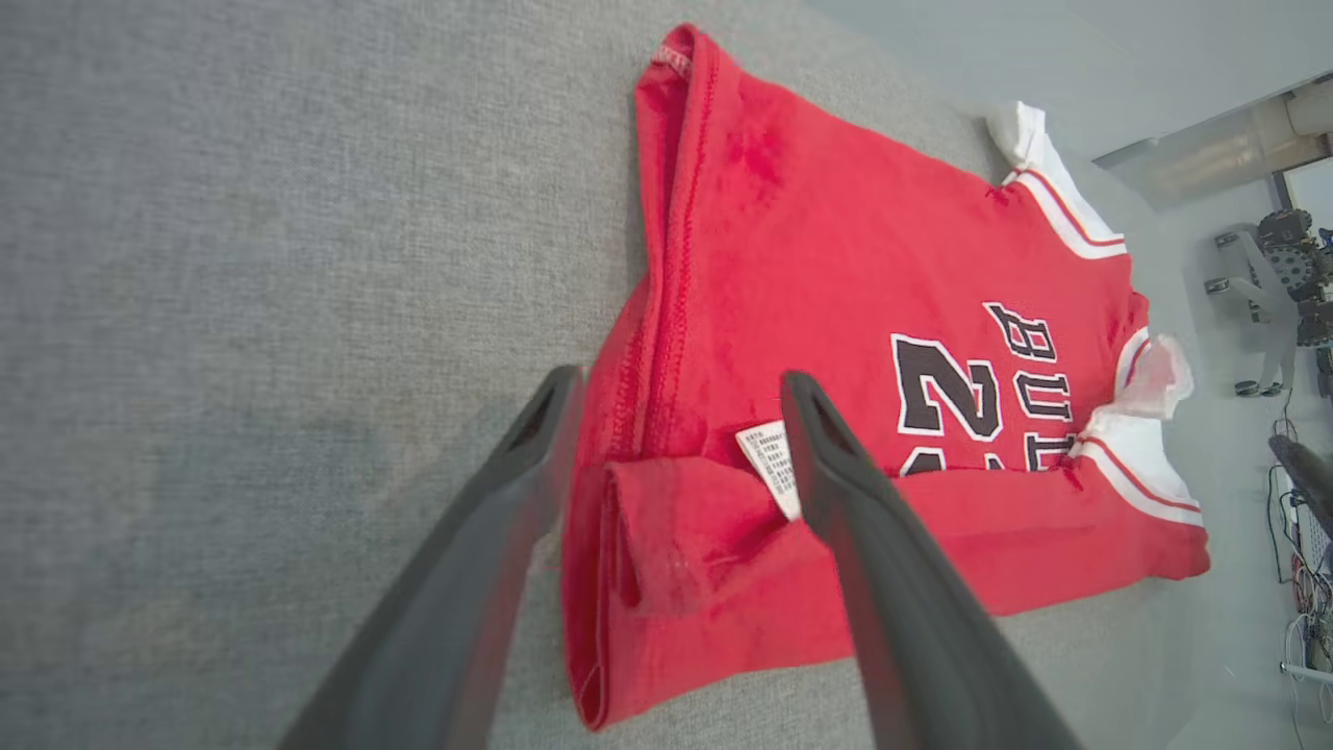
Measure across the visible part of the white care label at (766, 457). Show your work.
True span ≈ 2.5 cm
Endpoints: (758, 425), (779, 507)
Span in pixels = √((779 − 758)² + (507 − 425)²) = 85 px
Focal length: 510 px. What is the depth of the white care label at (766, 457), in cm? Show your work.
Depth = focal length × true span ÷ span in pixels = 510 × 2.5 ÷ 85 = 15.0 cm
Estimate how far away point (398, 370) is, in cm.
12.6
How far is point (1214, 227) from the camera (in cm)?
191.9
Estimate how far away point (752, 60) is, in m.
0.216
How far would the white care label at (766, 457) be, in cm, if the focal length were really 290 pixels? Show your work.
Depth = focal length × true span ÷ span in pixels = 290 × 2.5 ÷ 85 = 8.5 cm
